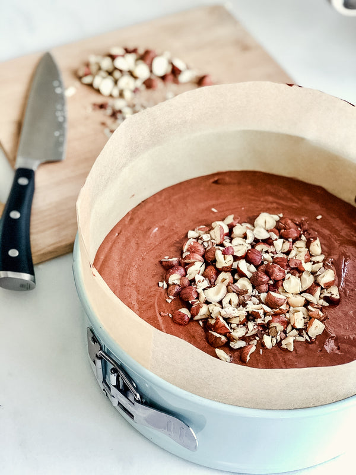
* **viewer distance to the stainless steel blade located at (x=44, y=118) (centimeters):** 102.7
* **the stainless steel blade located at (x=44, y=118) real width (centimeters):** 4.7
